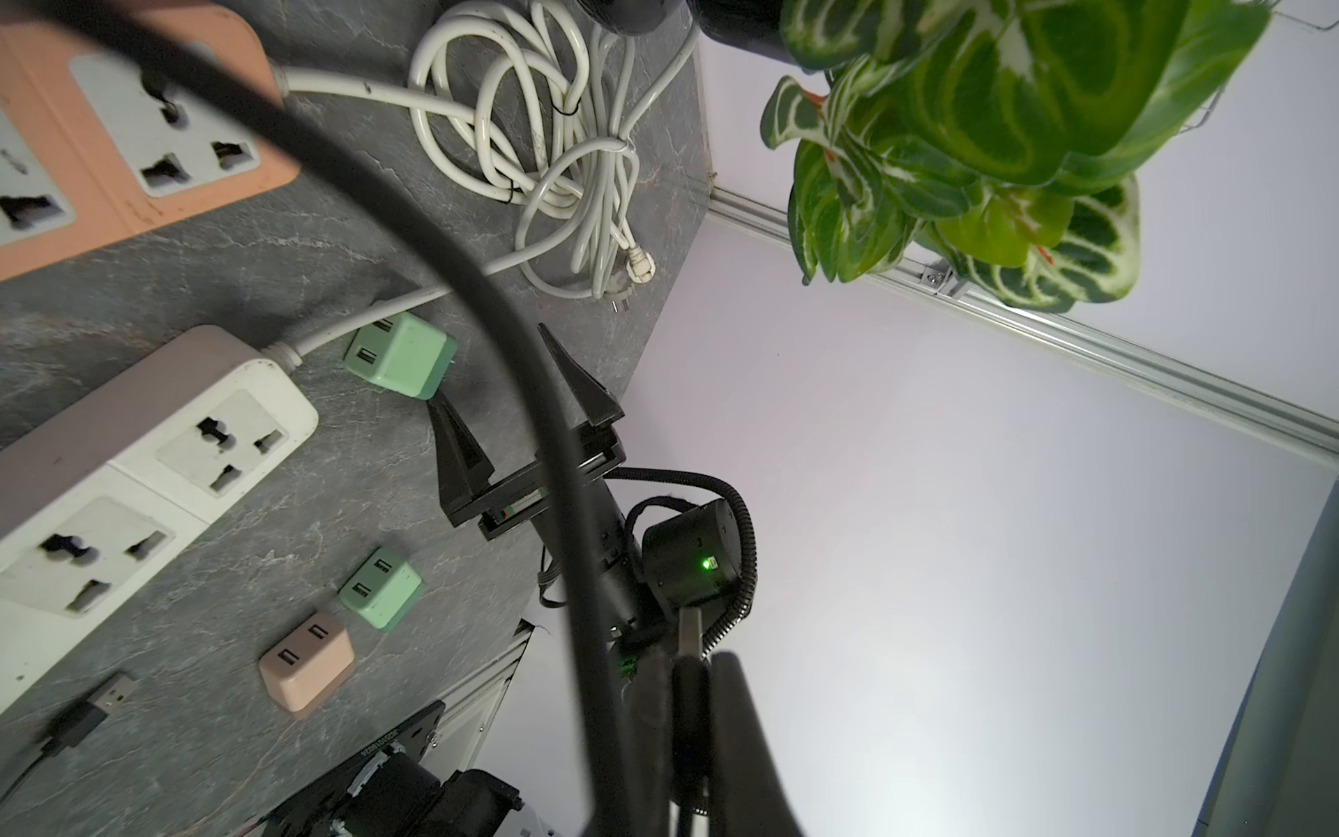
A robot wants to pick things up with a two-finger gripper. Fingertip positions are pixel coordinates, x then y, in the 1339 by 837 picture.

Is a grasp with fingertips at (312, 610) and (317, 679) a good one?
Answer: Yes

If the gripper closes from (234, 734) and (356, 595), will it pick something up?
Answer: No

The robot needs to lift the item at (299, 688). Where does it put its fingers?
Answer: [[275, 715], [309, 610]]

